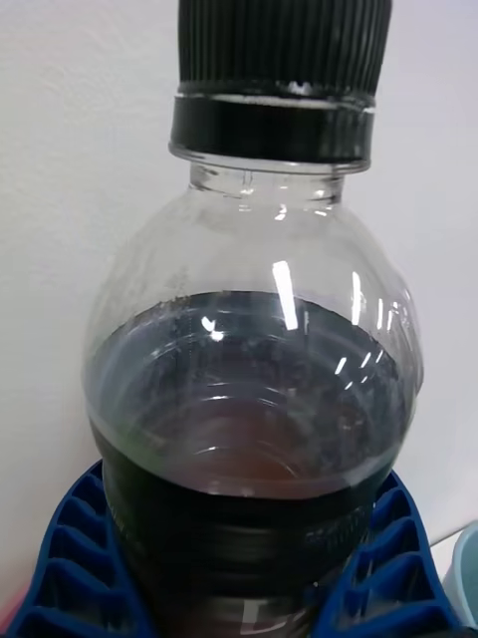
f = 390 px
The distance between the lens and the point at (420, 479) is 0.375 meters.
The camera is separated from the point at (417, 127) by 0.199 meters.
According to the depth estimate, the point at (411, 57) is 0.181 meters from the camera.
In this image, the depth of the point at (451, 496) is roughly 0.429 meters.
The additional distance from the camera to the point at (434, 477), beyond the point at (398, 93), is 0.199 meters.
